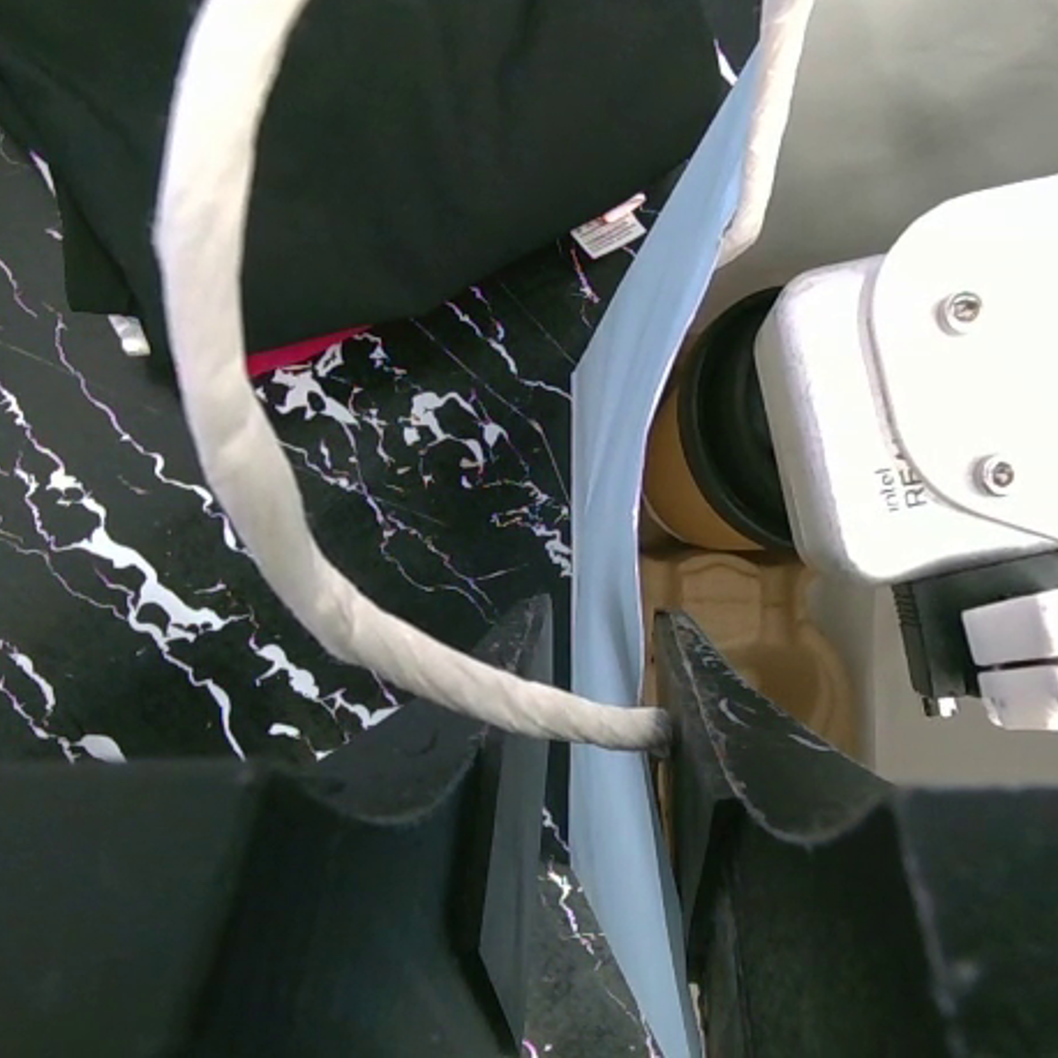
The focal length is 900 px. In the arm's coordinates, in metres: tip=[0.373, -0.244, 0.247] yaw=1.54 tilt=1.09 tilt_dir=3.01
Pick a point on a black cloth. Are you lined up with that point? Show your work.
Black cloth: pixel (470, 100)
Spot straight below the gripper: (510, 676)
Gap right in the image ≈ -0.028 m
Gap up in the image ≈ 0.220 m
Image right, in the arm's axes = (cos(yaw), sin(yaw)) = (cos(1.54), sin(1.54)) = (0.031, 1.000)
Image up, in the arm's axes = (-sin(yaw), cos(yaw)) = (-1.000, 0.031)
Move = gap right × image right + gap up × image up = -0.028 × (0.031, 1.000) + 0.220 × (-1.000, 0.031) = (-0.221, -0.021) m
New position = tip + move = (0.373, -0.244) + (-0.221, -0.021) = (0.152, -0.265) m
Length of the move = √((-0.221)² + (-0.021)²) = 0.222 m
Lined up (within 0.02 m)? 0.222 ≥ 0.02, so no
